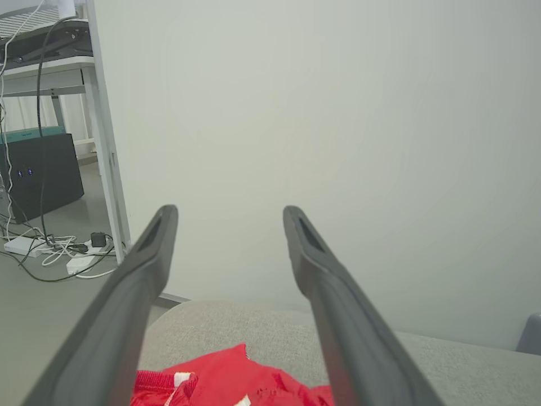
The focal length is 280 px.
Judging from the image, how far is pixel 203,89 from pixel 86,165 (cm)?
Approximately 273.7cm.
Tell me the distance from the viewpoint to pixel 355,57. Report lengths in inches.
Pixel 355,57 sits about 19.5in away.
